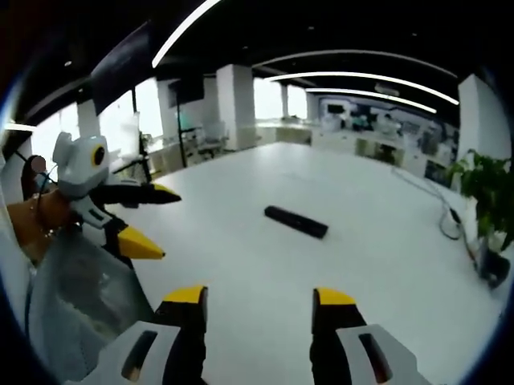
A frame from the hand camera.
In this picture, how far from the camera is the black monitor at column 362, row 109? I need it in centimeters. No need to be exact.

Looks like 356 centimeters.

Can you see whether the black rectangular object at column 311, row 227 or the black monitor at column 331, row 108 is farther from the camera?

The black monitor is more distant.

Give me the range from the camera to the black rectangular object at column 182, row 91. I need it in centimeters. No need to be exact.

Approximately 145 centimeters.

